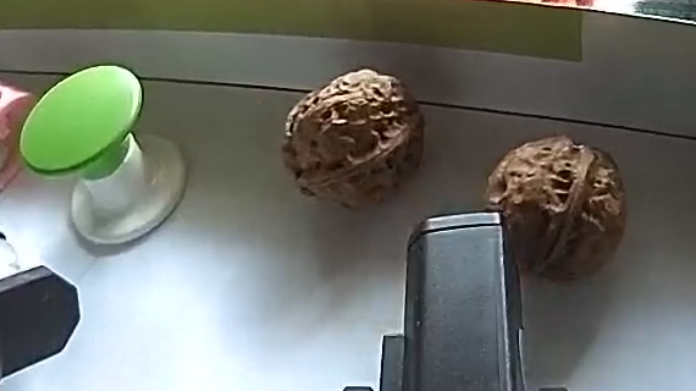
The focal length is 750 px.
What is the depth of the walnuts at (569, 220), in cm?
14.6
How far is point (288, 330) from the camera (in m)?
0.16
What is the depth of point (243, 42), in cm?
18.5
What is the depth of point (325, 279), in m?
0.16
